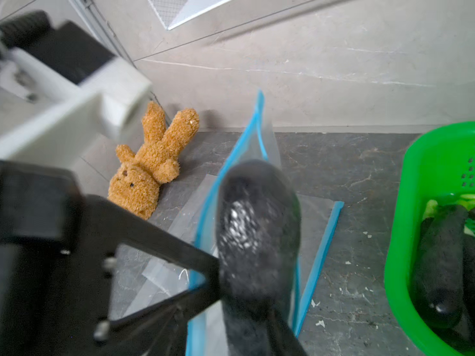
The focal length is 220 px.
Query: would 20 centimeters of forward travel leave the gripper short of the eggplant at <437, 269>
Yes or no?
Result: No
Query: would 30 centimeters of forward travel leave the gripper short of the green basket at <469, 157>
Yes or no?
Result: No
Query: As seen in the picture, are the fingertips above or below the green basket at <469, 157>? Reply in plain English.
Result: In the picture, the fingertips are below the green basket at <469, 157>.
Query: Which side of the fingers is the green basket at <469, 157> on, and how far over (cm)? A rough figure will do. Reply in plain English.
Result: About 30 centimeters to the right, I think.
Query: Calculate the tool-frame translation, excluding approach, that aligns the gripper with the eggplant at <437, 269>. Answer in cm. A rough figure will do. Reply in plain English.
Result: To center the eggplant at <437, 269> on the tool axis, the gripper moves 21 centimeters to the right and 7 centimeters down.
